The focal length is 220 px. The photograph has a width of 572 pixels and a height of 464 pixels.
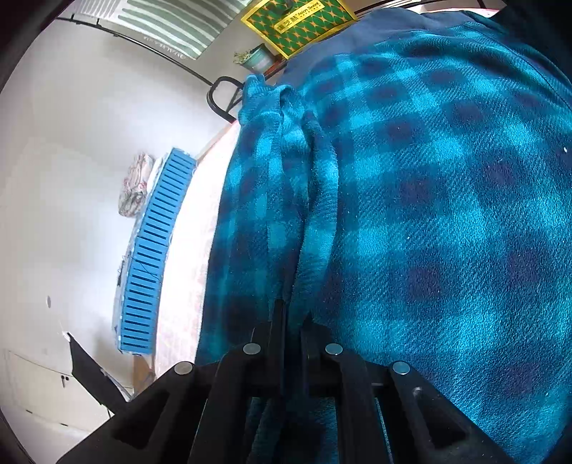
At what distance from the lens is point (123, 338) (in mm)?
1132

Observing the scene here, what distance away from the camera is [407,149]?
110 mm

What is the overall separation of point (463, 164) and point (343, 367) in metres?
0.117

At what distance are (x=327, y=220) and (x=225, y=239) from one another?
8.6 cm

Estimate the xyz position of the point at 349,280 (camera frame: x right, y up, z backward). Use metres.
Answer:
(0.034, -0.018, -0.115)

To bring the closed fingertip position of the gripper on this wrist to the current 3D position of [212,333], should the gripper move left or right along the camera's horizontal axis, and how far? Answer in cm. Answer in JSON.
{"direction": "left", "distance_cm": 6.0}

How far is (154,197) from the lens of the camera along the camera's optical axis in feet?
4.914

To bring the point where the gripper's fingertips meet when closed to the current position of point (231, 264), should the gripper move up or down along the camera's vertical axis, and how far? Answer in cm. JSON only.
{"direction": "up", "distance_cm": 2.4}

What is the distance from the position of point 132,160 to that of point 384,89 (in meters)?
2.519

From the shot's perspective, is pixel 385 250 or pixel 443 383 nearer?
pixel 443 383

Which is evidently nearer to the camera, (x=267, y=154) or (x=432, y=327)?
(x=432, y=327)

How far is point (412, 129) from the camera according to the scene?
4.31 inches

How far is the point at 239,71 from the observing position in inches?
37.64

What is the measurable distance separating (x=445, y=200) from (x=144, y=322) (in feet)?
5.691

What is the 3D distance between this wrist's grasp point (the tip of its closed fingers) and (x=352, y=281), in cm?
4.2

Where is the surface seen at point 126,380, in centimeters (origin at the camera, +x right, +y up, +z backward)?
(-184.9, -153.5, -166.8)

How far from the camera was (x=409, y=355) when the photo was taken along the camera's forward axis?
0.266 ft

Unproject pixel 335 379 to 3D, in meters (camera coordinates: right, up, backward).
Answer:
(0.017, -0.048, -0.068)

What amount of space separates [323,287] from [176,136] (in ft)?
6.507

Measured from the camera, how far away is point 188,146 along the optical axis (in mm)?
1671

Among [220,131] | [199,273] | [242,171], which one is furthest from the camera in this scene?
[220,131]

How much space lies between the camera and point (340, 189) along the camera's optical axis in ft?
0.446

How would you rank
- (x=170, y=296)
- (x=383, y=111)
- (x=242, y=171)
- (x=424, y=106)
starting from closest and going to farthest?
(x=424, y=106) → (x=383, y=111) → (x=242, y=171) → (x=170, y=296)

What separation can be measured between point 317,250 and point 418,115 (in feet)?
0.380

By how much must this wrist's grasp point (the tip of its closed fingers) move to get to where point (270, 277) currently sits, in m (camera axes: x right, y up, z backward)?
(-0.011, 0.018, 0.000)

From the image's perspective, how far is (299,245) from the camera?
0.126 meters

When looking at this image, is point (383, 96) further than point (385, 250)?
Yes
